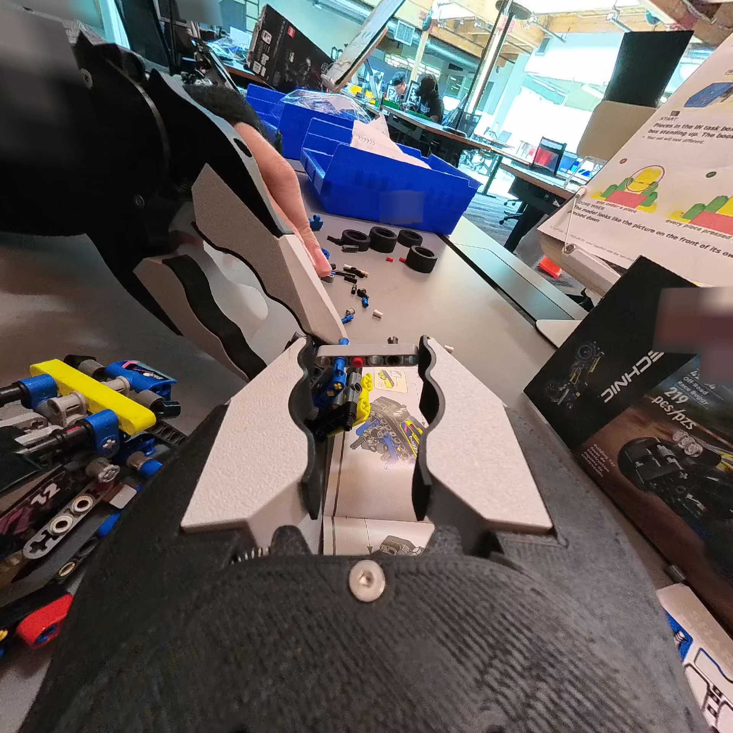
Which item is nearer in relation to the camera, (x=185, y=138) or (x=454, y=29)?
(x=185, y=138)

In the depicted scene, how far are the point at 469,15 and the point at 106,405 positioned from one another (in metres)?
7.17

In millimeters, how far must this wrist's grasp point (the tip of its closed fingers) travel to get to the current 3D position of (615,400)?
198

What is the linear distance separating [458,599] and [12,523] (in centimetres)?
11.2

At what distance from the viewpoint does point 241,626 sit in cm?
4.5

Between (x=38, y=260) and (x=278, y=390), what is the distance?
0.988 ft

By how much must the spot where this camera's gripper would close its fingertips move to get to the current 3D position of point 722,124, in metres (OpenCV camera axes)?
(0.336, -0.214, 0.138)

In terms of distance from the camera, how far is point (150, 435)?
0.14 m

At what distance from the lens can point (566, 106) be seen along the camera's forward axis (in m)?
4.43

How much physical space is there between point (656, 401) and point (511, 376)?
12.2 centimetres

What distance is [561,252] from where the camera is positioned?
359mm

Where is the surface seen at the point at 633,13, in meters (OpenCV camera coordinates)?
(3.848, -5.080, 4.431)

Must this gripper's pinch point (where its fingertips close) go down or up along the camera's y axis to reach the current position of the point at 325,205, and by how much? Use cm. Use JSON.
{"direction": "up", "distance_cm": 25.7}

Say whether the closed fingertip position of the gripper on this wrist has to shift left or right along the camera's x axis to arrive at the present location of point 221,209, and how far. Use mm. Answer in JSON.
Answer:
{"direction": "left", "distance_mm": 63}

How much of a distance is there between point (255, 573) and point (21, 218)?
31.9 cm

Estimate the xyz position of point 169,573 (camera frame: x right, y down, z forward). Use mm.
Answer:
(-34, 36, 54)

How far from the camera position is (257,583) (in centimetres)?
4.9

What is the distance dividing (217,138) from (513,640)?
171 millimetres

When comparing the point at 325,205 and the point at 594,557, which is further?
the point at 325,205

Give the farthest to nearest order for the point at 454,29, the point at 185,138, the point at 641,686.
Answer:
1. the point at 454,29
2. the point at 185,138
3. the point at 641,686

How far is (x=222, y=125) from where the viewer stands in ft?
0.41

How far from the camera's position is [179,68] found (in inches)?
91.88

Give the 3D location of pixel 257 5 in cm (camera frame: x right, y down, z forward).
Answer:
(-146.5, -486.7, 414.7)

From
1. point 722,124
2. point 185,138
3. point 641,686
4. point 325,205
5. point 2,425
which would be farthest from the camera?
point 325,205

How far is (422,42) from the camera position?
187.99 inches

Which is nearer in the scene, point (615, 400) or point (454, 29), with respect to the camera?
point (615, 400)

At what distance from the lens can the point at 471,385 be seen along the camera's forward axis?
100 mm
